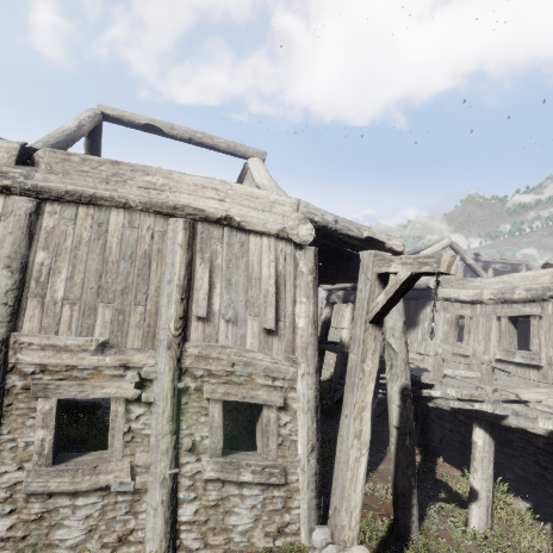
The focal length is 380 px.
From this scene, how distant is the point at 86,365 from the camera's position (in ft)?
18.9

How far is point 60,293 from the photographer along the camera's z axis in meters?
5.72

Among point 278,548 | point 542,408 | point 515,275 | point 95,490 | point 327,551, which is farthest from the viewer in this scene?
point 515,275

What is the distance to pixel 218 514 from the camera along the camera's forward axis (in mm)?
6207

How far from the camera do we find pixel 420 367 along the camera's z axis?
456 inches

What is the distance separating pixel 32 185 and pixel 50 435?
3691 millimetres

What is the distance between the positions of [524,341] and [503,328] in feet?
39.7

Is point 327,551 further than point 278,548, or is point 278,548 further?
point 278,548

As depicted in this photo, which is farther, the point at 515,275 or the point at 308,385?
the point at 515,275

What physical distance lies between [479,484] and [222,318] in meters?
6.49

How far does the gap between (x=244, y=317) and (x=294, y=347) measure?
3.51 feet

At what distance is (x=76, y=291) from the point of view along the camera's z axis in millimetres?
5813

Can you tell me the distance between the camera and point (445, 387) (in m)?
9.49

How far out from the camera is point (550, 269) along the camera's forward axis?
997 cm

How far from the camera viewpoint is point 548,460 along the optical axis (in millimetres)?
9251

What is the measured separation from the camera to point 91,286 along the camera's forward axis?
589 centimetres

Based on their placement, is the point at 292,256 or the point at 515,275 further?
the point at 515,275

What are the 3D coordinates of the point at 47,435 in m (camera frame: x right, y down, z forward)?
(-3.25, 2.24, 5.46)

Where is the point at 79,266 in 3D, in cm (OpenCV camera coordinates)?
(-306, -17, 585)

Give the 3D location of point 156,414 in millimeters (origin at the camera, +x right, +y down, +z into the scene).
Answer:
(-1855, 2112, 5978)

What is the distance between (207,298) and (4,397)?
317 centimetres

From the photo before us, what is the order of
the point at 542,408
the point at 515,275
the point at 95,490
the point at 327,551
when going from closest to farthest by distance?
1. the point at 327,551
2. the point at 95,490
3. the point at 542,408
4. the point at 515,275

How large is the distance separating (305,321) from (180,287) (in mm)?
2298
